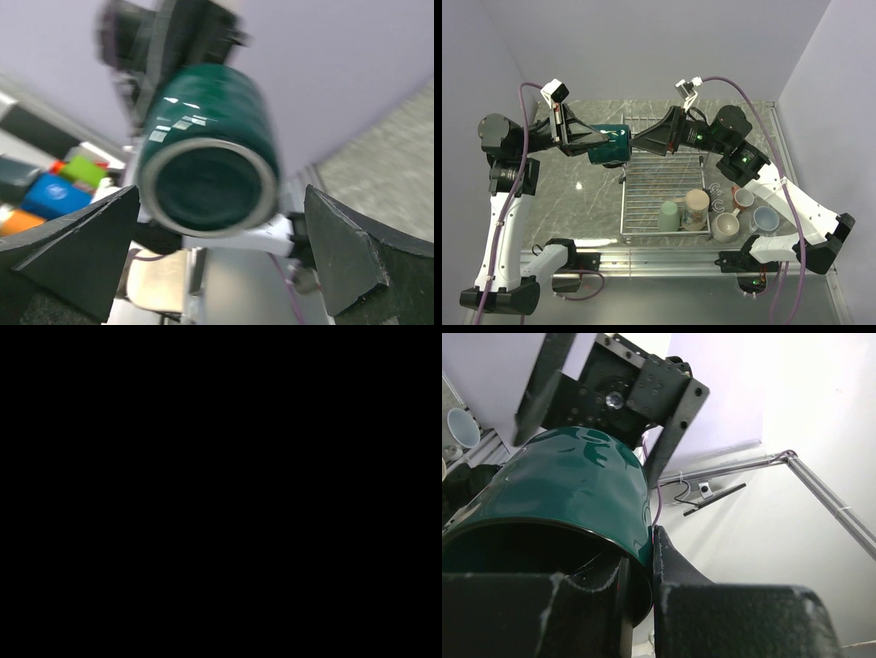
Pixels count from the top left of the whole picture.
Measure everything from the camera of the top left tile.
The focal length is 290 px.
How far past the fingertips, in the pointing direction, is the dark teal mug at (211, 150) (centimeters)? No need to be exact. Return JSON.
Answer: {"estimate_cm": 1}
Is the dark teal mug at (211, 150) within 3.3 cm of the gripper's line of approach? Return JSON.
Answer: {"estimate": true}
